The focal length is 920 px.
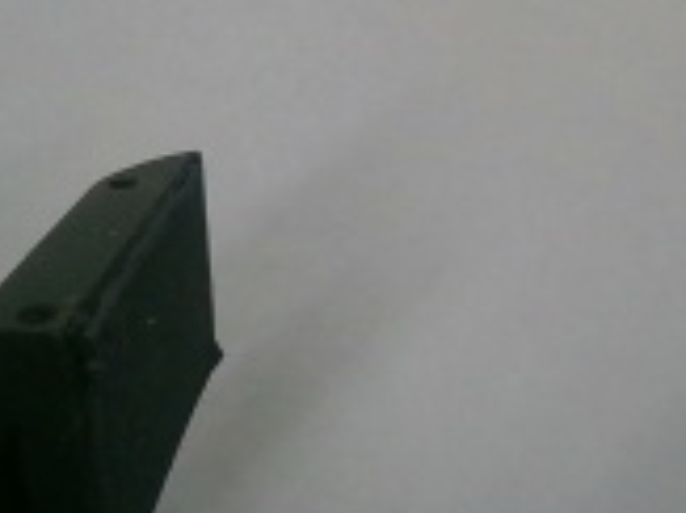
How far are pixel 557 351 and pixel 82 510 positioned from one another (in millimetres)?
112

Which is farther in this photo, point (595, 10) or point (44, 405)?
point (595, 10)

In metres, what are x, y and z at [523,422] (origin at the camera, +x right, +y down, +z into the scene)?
(0.032, 0.029, 0.161)

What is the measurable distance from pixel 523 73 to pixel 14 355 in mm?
144

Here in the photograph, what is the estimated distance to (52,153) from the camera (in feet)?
0.510

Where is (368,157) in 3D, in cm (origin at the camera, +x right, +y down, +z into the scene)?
(0.5, -1.9, 17.2)

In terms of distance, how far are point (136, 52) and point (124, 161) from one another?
23mm

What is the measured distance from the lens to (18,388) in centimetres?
7.0

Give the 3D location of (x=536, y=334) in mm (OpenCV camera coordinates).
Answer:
(36, 14, 168)

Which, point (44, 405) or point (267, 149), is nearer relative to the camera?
point (44, 405)

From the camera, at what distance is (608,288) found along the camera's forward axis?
0.176m

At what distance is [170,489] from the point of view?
14.1cm

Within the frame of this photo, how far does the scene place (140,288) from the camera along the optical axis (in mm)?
80

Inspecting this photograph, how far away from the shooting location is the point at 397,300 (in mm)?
163

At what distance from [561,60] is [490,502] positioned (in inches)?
3.79

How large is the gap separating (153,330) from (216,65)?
9.7cm

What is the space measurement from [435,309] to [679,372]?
0.167ft

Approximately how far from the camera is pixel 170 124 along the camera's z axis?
0.163 meters

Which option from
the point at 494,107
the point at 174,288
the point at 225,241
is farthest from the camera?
the point at 494,107

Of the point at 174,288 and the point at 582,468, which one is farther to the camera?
the point at 582,468

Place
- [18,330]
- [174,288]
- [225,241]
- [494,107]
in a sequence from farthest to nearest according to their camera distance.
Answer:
[494,107]
[225,241]
[174,288]
[18,330]

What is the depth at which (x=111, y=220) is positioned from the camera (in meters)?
0.085

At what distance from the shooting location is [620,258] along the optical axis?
0.590ft
